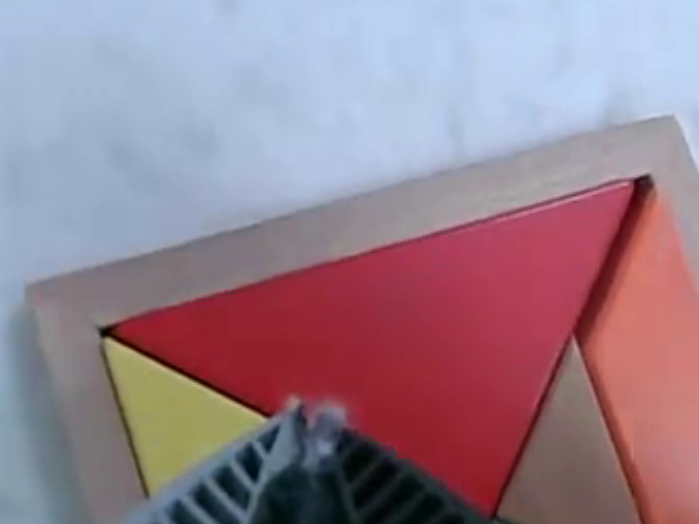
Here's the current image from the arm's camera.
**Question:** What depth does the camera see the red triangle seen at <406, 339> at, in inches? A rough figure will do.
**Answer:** around 6 in

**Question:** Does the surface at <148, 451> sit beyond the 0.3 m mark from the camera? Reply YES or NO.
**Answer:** NO

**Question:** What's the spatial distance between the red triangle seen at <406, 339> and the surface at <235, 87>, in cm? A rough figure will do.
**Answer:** around 5 cm

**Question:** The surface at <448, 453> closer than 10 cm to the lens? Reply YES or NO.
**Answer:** NO

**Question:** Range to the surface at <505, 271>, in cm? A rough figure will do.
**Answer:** around 15 cm

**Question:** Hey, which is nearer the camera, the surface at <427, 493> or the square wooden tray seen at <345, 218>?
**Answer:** the surface at <427, 493>

